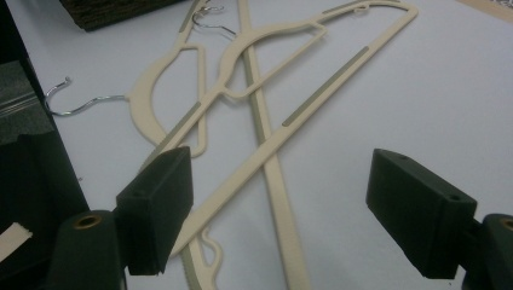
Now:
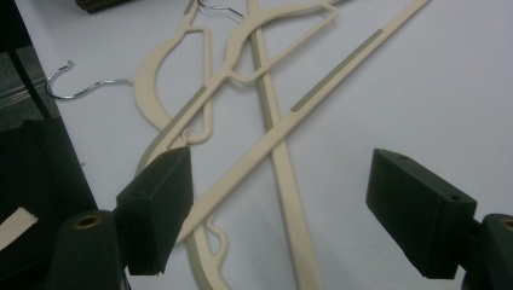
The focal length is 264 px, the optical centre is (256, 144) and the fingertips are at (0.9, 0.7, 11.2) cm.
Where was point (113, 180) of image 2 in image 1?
[110, 195]
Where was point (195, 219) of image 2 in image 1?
[190, 231]
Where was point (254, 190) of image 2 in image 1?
[247, 203]
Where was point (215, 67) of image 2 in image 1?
[210, 83]
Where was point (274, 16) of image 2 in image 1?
[265, 34]
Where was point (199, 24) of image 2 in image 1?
[193, 42]
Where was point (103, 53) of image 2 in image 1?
[100, 70]
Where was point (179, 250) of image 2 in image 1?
[175, 262]
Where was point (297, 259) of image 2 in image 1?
[288, 269]
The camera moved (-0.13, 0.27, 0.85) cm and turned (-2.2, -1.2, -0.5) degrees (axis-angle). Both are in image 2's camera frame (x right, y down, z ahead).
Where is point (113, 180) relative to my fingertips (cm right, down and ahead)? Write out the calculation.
Same point in image 1: (110, 195)
Lens distortion: small
Corrected for the turn = (110, 195) rotated by (2.2, 1.2, 0.5) degrees = (118, 183)
Parallax in x = 118 − 113 = 5 px, too small to triangulate
Depth ≈ 18.9 cm
Right of the camera = (x − centre x) × depth / focal length = (113 − 256) × 18.9 / 264 = -10.2 cm
Down from the camera = (y − centre y) × depth / focal length = (180 − 144) × 18.9 / 264 = 2.6 cm
Offset = (right, down, depth) − fingertips = (-10.2, 2.6, 18.9) − (0.9, 0.7, 11.2) = (-11.1, 1.9, 7.7) cm
Between the fingers? no
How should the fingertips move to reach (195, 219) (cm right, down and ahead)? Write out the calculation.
Same point in image 1: (190, 231)
Lens distortion: small
Corrected for the turn = (190, 231) rotated by (2.2, 1.2, 0.5) degrees = (196, 219)
Parallax in x = 196 − 195 = 1 px, too small to triangulate
Depth ≈ 16.8 cm
Right of the camera = (x − centre x) × depth / focal length = (195 − 256) × 16.8 / 264 = -3.9 cm
Down from the camera = (y − centre y) × depth / focal length = (219 − 144) × 16.8 / 264 = 4.8 cm
Offset = (right, down, depth) − fingertips = (-3.9, 4.8, 16.8) − (0.9, 0.7, 11.2) = (-4.8, 4.1, 5.6) cm
Between the fingers? no
